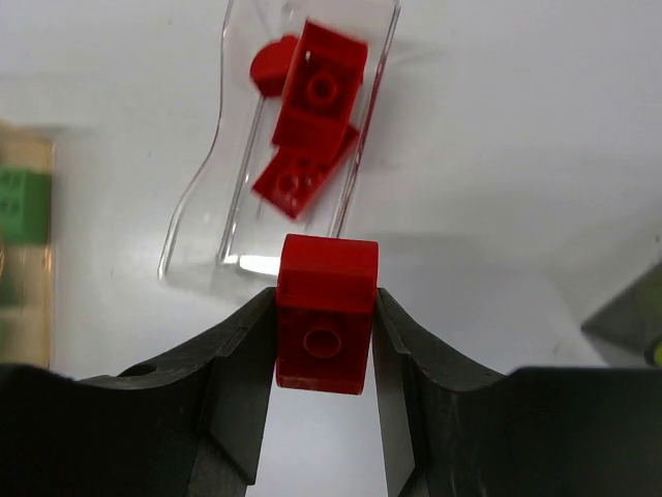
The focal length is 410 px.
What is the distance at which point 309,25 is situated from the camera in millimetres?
188

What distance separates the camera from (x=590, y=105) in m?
0.245

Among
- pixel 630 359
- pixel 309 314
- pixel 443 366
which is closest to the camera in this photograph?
pixel 443 366

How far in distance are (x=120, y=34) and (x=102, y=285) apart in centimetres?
16.3

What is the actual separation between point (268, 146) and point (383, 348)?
18.4 centimetres

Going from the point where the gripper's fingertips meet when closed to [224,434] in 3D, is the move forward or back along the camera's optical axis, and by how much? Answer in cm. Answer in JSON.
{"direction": "back", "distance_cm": 6.8}

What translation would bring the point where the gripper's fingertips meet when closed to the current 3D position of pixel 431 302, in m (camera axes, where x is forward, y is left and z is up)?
(0.101, -0.062, -0.016)

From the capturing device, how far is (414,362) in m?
0.079

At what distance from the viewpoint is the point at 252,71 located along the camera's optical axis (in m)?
0.221

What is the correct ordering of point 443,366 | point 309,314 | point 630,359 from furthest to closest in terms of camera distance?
point 630,359, point 309,314, point 443,366

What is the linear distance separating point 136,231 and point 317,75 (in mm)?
157

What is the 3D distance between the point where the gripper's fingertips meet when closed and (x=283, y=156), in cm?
10.3

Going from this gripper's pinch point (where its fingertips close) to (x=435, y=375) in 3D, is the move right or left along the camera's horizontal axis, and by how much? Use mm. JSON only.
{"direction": "right", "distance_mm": 23}

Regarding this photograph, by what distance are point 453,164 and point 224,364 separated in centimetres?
20.6

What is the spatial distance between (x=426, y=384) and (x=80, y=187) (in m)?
0.276

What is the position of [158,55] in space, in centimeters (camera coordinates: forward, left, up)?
(25.9, 11.7, 12.3)

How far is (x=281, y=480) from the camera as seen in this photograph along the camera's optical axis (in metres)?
0.254

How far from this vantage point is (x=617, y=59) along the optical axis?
24.4cm

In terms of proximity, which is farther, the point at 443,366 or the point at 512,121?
the point at 512,121

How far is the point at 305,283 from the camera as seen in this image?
0.430 feet

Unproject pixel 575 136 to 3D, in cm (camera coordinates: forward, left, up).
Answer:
(24.6, -14.4, 6.7)

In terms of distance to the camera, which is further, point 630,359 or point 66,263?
point 66,263

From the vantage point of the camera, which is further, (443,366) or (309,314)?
(309,314)

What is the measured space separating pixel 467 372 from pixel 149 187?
0.800 feet

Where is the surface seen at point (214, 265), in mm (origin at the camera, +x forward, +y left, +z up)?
(257, 80, -13)

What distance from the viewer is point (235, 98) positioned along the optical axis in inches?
10.11

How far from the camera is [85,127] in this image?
262mm
